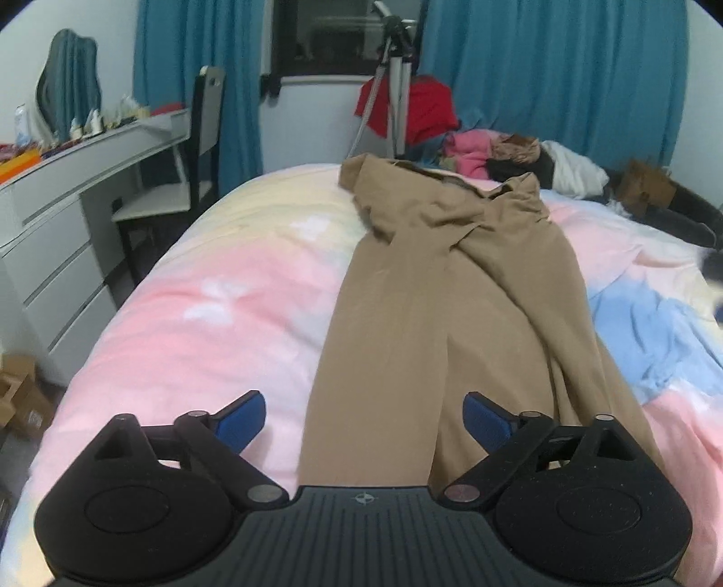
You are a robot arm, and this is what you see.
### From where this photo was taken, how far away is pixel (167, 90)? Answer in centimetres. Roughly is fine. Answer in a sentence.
In this image, the depth of pixel (167, 90) is roughly 119 cm.

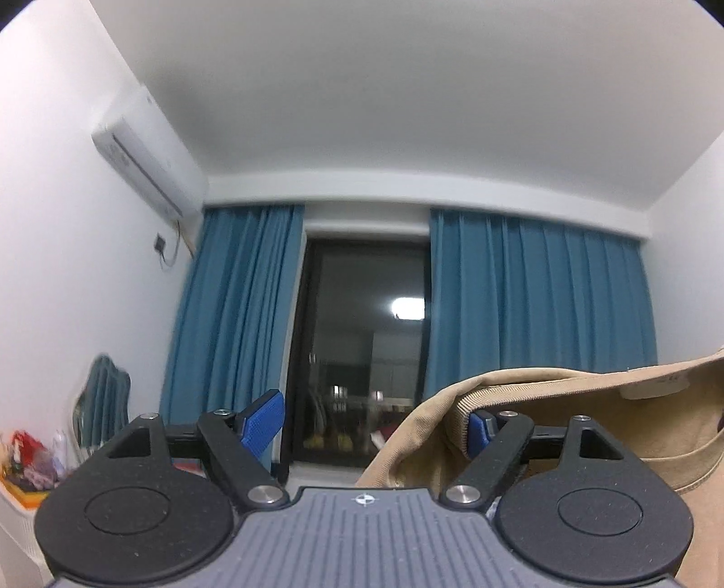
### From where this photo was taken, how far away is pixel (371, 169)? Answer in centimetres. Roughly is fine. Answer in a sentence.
In this image, the depth of pixel (371, 169) is roughly 186 cm.

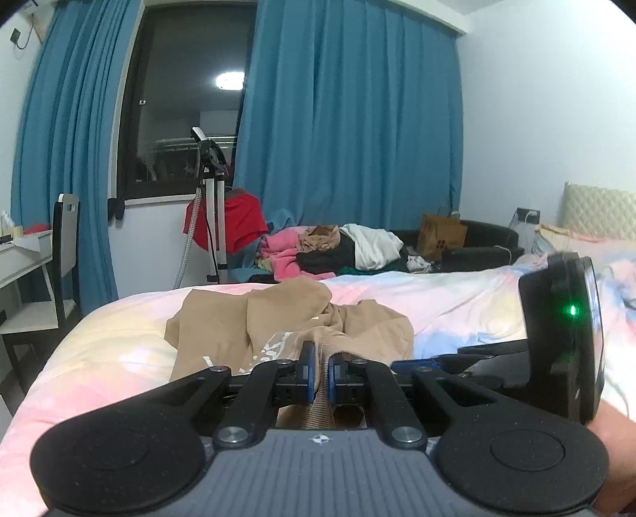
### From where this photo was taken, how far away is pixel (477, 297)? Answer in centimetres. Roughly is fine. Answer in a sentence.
In this image, the depth of pixel (477, 297) is roughly 70 cm.

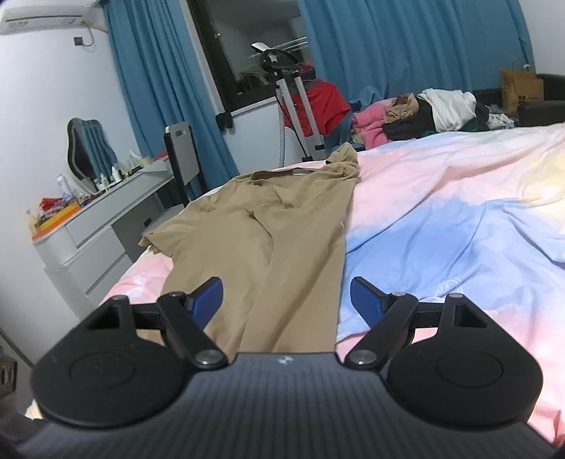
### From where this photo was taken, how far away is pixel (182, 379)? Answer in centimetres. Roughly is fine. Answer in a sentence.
In this image, the depth of pixel (182, 379) is roughly 5 cm.

